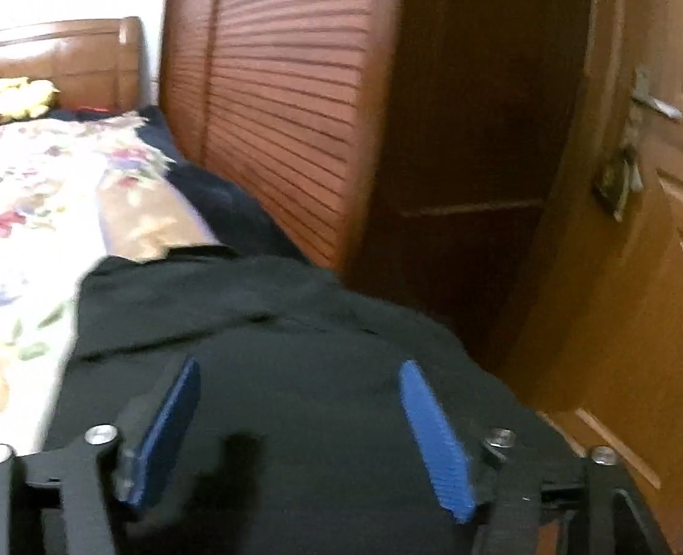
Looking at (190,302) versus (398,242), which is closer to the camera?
(190,302)

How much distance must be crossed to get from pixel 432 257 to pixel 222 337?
43.9 centimetres

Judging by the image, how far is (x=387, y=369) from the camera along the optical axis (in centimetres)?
20.4

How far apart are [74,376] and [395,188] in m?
0.414

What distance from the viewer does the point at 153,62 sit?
1627 millimetres

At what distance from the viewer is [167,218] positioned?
0.539 m

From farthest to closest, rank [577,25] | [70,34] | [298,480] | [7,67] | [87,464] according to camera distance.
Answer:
[70,34] > [7,67] > [577,25] > [298,480] > [87,464]

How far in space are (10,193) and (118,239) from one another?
1.624 feet

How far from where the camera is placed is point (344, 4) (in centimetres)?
40.7

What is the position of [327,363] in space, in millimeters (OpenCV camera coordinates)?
(-7, 47, 203)

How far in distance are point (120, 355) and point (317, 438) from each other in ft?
0.424

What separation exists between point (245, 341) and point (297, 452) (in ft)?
0.268

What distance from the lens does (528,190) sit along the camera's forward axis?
0.678 m

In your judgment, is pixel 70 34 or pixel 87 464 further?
pixel 70 34

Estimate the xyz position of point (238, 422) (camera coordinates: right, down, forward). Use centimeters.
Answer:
(-4.6, 6.8, 16.3)

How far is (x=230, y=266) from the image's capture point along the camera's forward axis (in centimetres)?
29.6

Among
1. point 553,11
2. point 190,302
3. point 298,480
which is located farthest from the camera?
point 553,11

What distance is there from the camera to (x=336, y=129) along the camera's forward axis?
0.486 meters

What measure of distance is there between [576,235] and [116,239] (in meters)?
0.894

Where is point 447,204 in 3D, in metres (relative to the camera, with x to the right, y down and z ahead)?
(0.162, -0.107, 0.554)

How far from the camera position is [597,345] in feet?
2.368

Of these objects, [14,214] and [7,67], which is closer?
[14,214]

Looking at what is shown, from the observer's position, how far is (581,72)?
612 mm
